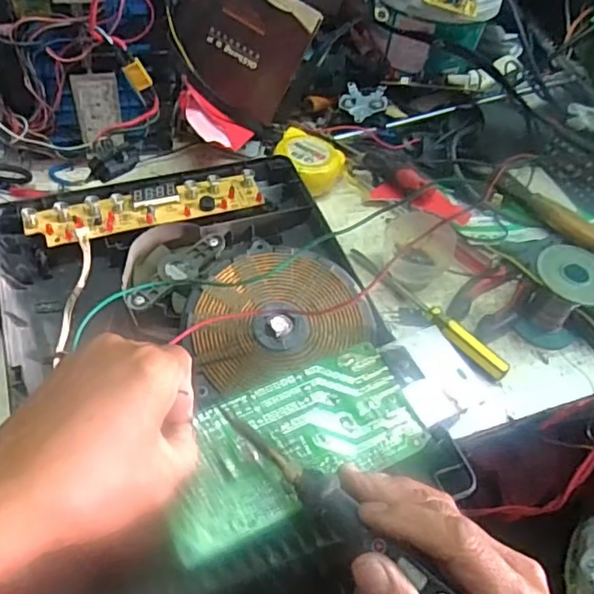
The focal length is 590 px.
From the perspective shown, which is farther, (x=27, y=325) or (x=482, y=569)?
(x=27, y=325)

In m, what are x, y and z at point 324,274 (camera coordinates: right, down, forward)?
(0.021, -0.018, 0.463)

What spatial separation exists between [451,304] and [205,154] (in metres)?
0.297

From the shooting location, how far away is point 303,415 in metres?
0.383

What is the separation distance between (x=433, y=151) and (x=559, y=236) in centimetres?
14.7

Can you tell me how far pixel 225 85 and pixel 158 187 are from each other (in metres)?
0.168

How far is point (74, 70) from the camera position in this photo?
500 millimetres

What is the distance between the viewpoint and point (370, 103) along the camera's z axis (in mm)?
611

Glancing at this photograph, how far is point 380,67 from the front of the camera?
660 mm

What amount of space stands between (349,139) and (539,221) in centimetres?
20.6

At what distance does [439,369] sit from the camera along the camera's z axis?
0.412 meters

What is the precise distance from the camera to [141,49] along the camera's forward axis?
0.500m

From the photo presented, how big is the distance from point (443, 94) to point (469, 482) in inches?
17.27

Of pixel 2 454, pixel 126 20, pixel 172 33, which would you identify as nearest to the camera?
pixel 2 454

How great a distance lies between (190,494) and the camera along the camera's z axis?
1.147ft

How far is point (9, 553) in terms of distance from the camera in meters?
0.235

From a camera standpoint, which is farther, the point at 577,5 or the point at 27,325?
the point at 577,5

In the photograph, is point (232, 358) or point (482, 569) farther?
point (232, 358)

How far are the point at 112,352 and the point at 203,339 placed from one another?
0.462ft

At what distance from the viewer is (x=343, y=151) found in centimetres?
61.3

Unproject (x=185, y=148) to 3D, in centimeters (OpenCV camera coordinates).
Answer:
(-11.8, -15.6, 60.9)

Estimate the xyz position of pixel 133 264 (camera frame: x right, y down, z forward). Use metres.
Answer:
(-0.135, -0.027, 0.474)

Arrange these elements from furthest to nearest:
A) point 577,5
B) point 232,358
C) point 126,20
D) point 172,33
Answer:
point 577,5 → point 172,33 → point 126,20 → point 232,358
